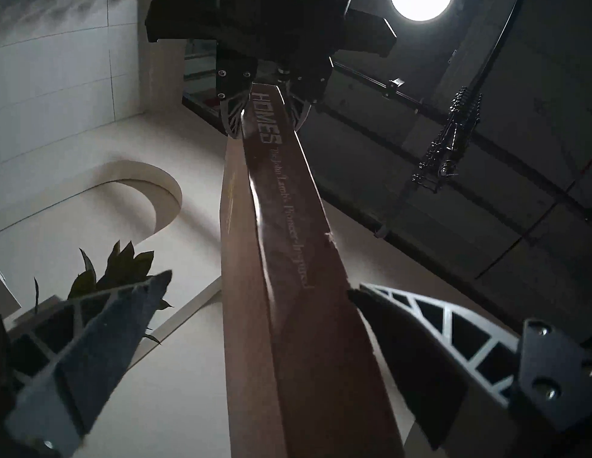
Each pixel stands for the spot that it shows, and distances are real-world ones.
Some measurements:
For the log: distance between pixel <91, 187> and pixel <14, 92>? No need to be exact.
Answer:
roughly 0.8 m
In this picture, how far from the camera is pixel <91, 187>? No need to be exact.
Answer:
roughly 2.0 m
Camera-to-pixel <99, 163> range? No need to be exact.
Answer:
roughly 1.9 m
